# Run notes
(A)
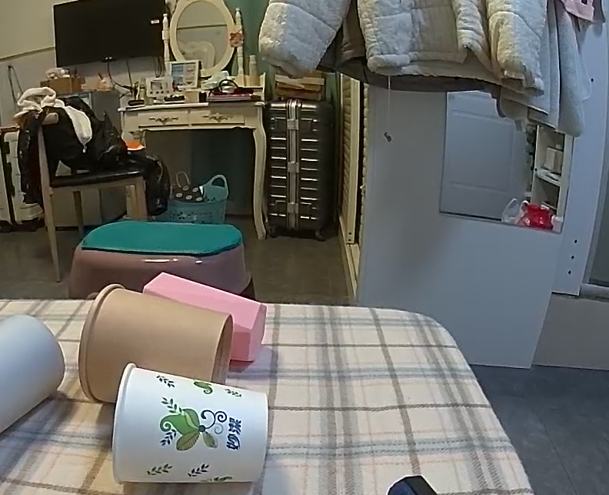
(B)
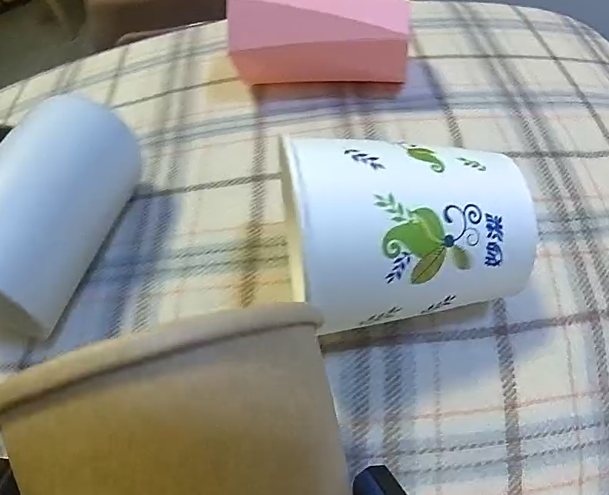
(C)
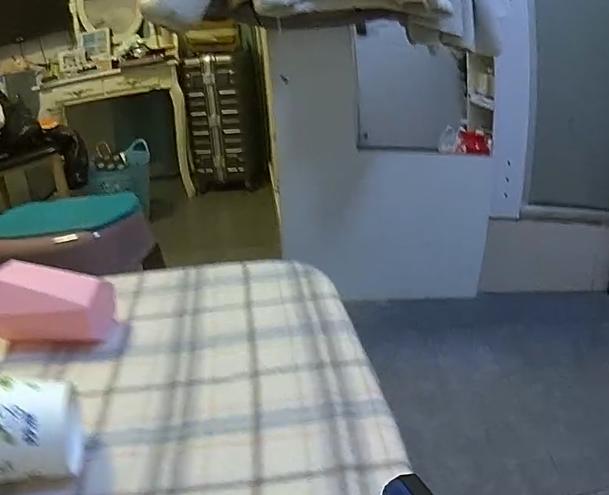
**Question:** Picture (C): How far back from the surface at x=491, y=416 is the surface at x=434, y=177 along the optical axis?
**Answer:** 299 mm

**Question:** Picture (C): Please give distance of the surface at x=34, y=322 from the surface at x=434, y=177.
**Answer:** 1132 mm

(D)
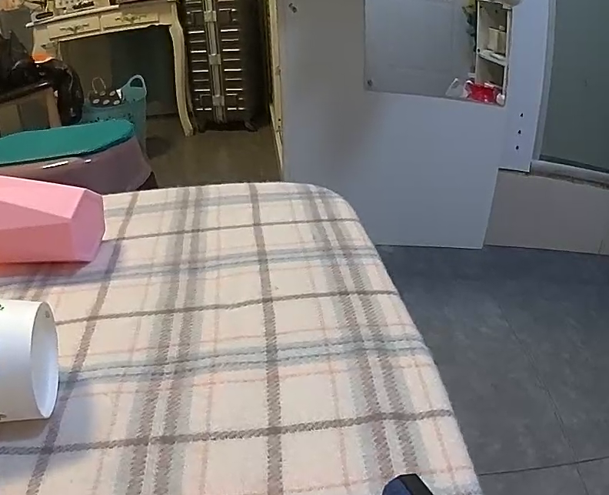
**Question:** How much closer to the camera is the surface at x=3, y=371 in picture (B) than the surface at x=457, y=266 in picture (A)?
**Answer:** 1107 mm

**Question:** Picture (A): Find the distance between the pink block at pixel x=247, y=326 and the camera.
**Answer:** 364 mm

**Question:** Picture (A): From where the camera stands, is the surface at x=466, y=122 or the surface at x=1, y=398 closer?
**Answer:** The surface at x=1, y=398

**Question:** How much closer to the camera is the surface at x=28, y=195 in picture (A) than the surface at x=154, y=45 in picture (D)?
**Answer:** 337 mm

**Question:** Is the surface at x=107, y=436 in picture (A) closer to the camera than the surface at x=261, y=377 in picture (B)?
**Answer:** Nope

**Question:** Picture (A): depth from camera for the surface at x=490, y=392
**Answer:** 1257 mm

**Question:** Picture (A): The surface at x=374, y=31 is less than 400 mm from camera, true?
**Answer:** Nope

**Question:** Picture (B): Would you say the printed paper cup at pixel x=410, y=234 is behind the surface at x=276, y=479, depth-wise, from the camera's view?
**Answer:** Yep

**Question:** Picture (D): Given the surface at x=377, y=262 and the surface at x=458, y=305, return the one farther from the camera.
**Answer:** The surface at x=458, y=305

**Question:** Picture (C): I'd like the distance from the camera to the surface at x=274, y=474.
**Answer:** 232 mm

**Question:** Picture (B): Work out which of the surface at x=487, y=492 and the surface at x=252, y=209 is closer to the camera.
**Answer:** The surface at x=487, y=492

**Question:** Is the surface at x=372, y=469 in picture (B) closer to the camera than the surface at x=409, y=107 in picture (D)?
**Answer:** Yep

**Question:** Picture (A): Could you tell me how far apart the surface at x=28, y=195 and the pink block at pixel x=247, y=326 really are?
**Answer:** 1904 mm

